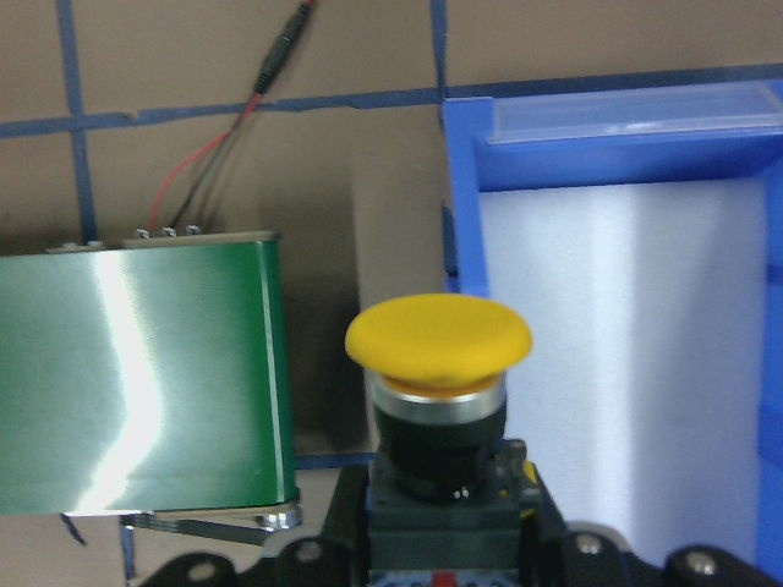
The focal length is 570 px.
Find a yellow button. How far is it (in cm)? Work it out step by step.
Position in the image: (438, 341)
Edge pixels: (346, 341), (531, 341)
Size in pixels = 531 - 346 = 185 px
Real size ≈ 4.4 cm
Distance from the camera = focal length * real size / size in pixels = 570 * 4.4 / 185 = 13.6 cm
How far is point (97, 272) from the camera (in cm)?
30.9
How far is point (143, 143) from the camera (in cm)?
36.8
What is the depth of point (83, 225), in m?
0.377
